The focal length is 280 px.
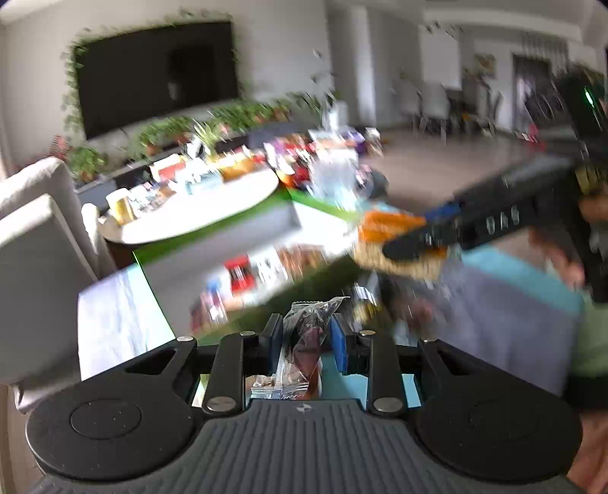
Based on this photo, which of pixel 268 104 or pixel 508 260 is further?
pixel 268 104

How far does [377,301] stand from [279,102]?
3.143m

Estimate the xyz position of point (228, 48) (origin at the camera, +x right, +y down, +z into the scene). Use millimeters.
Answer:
(-755, -2074, 2245)

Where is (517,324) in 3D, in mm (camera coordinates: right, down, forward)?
(251, 82, 257)

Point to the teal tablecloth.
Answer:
(524, 274)

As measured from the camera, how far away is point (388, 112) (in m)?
4.216

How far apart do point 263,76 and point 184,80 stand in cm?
93.0

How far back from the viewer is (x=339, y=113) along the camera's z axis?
3164mm

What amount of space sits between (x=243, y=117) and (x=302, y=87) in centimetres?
101.5

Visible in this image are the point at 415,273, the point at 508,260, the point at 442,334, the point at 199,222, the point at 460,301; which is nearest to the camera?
the point at 415,273

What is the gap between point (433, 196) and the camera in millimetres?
1961

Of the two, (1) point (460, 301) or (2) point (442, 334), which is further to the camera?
(1) point (460, 301)

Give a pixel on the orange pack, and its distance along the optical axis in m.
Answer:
(391, 224), 0.218 m

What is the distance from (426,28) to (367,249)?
5.610 m

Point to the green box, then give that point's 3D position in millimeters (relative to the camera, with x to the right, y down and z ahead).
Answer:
[213, 243], at (-137, -16, 422)

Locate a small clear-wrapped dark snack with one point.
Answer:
(304, 342)

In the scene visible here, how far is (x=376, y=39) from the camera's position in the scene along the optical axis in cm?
342.3

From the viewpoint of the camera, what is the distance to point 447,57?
3627 millimetres

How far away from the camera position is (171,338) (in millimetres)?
301

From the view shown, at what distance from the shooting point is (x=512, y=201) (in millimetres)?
130

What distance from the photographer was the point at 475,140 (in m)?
3.689
